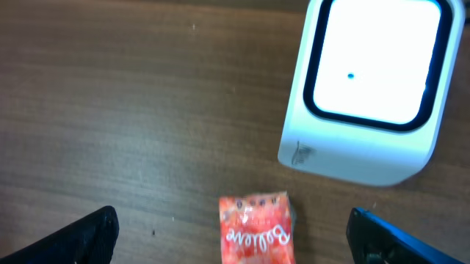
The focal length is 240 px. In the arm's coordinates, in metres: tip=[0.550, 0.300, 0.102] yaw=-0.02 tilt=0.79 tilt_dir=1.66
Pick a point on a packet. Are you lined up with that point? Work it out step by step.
Packet: at (257, 215)
Going straight down, the gripper lands at: (244, 218)
Gap right in the picture ≈ 0.009 m
Gap up in the picture ≈ 0.002 m
Picture right, in the arm's axes = (cos(yaw), sin(yaw)) = (cos(-0.02), sin(-0.02)) = (1.000, -0.020)
Picture up, in the arm's axes = (-sin(yaw), cos(yaw)) = (0.020, 1.000)
Move = gap right * picture right + gap up * picture up = 0.009 * (1.000, -0.020) + 0.002 * (0.020, 1.000) = (0.009, 0.002) m
New position = tip + move = (0.550, 0.300) + (0.009, 0.002) = (0.559, 0.302) m
Length of the move = sqrt(0.009^2 + 0.002^2) = 0.009 m
Lined up (within 0.02 m)? 0.009 < 0.02, so yes
